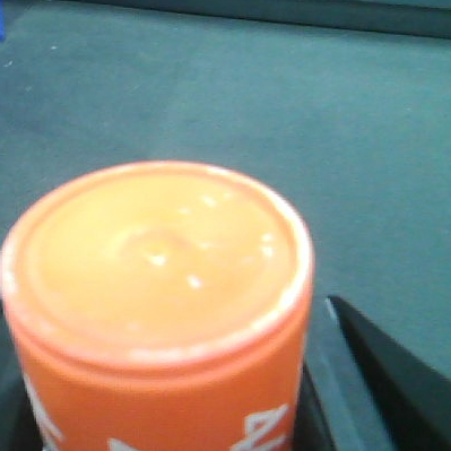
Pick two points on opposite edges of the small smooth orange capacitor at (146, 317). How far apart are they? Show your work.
True span ~ 4.1 cm
Edge pixels: (6, 317), (309, 317)
Span in pixels = 309 - 6 = 303 px
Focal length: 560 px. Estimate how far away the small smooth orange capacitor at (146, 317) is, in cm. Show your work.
Distance = focal length * true span / span in pixels = 560 * 4.1 / 303 = 7.6 cm
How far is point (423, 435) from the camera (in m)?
0.068
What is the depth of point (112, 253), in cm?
8.2
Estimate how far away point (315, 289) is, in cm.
38.4
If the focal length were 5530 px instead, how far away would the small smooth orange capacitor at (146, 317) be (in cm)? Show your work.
Distance = focal length * true span / span in pixels = 5530 * 4.1 / 303 = 74.8 cm
